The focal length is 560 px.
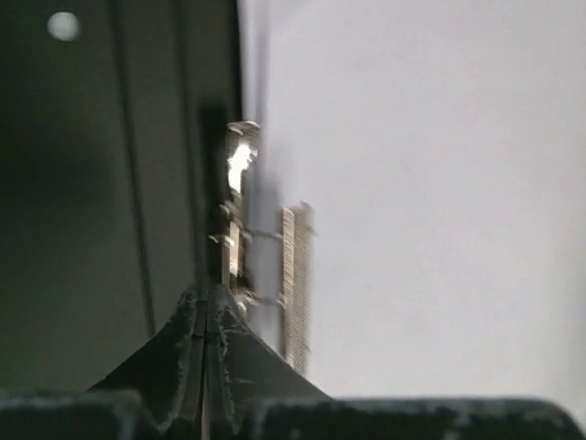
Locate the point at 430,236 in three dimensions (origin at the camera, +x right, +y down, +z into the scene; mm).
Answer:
(57, 7, 247)

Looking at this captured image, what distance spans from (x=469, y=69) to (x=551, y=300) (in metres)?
0.14

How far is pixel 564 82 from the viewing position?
250mm

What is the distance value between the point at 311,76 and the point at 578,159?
0.476 feet

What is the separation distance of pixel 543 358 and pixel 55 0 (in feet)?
0.96

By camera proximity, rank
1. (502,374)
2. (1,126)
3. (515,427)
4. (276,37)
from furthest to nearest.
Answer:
(502,374), (276,37), (1,126), (515,427)

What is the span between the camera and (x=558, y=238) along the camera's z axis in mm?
285

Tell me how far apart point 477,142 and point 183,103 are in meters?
0.12

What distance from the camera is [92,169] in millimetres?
173

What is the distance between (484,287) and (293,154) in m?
0.13

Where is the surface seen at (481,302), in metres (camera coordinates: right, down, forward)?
(0.087, 0.039, 0.277)

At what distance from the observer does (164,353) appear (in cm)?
9.3

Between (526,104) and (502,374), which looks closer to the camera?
(526,104)

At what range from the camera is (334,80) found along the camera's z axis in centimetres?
19.9

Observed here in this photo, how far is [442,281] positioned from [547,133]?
0.08 m

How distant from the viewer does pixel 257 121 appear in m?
0.19

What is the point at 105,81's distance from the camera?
0.17 m

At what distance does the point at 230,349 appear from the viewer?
97mm

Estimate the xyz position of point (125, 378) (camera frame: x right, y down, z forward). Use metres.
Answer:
(-0.026, 0.024, 0.083)

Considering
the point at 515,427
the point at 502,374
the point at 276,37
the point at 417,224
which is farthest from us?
the point at 502,374

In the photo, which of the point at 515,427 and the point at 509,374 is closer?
the point at 515,427

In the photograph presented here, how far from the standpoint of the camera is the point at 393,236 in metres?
0.24
